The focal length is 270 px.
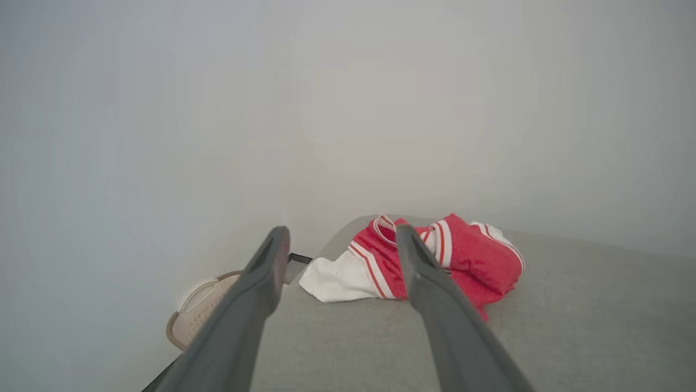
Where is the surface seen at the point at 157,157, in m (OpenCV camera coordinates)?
(-0.391, -0.066, 0.549)

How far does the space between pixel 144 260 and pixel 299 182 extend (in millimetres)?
406

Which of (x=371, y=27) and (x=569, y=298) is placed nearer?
(x=569, y=298)

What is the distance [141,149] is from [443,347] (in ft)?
2.09

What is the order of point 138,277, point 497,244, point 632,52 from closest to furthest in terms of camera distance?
point 497,244 → point 632,52 → point 138,277

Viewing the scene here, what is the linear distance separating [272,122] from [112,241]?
18.05 inches

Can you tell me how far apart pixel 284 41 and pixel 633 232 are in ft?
2.77

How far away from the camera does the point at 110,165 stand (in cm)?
48.3

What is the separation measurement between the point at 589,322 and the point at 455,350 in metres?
0.34

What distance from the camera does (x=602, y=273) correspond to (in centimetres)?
34.4

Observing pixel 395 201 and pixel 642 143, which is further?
pixel 395 201

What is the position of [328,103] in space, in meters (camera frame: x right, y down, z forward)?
(-0.042, -0.209, 0.655)

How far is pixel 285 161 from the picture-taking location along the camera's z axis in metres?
0.78

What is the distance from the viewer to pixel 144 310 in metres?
0.59

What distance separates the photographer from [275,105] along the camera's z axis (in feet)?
2.37

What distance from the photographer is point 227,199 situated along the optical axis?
2.353ft

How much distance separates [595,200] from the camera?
1.642 ft

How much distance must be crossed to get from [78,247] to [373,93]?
645 mm

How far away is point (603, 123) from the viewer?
0.45 m

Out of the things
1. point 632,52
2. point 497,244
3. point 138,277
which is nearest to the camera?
point 497,244

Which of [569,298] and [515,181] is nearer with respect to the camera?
[569,298]

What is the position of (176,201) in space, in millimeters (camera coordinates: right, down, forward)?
(-383, 28, 604)

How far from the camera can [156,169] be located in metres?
0.55
